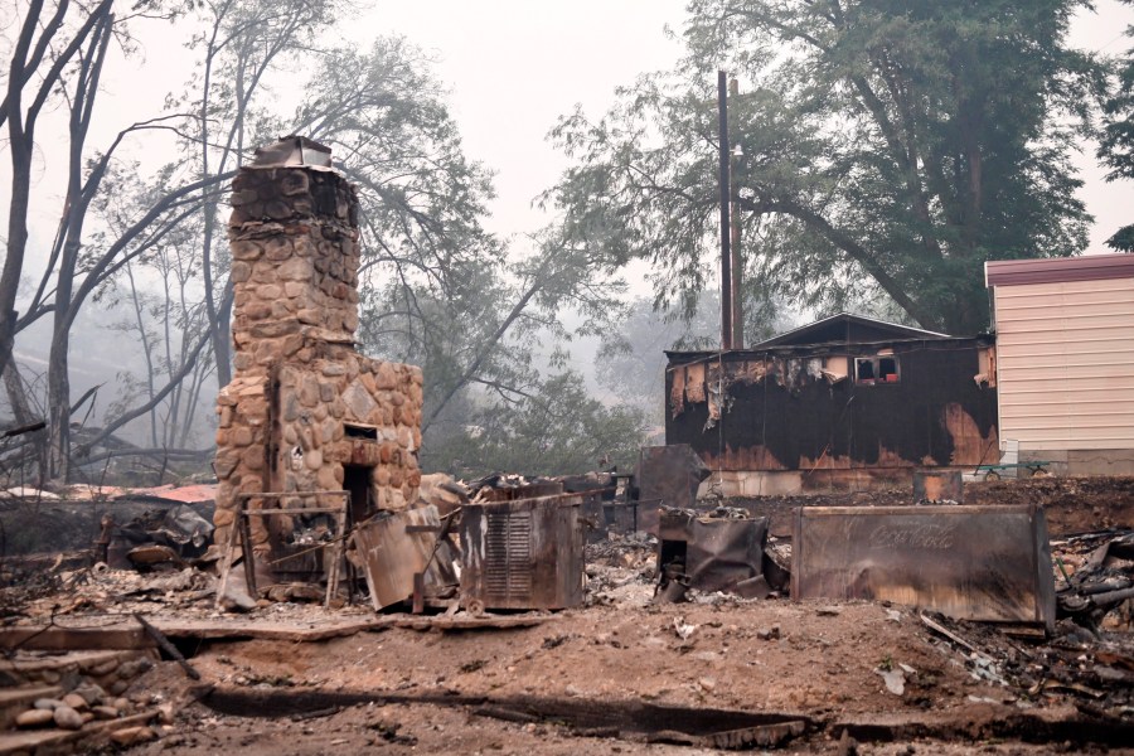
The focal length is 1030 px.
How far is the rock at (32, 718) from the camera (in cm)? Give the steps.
Endpoints: (15, 720), (53, 718)
Physical size ≈ 22.1 cm
Size in the image = √((53 - 15)² + (720 - 718)²) = 38 px
Depth = focal length × physical size / size in the image = 1030 × 22.1 / 38 = 599.0 cm
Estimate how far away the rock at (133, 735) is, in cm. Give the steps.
Endpoints: (110, 741), (154, 730)
Physical size ≈ 27.6 cm
Size in the image = √((154 - 110)² + (741 - 730)²) = 45 px
Depth = focal length × physical size / size in the image = 1030 × 27.6 / 45 = 631.7 cm
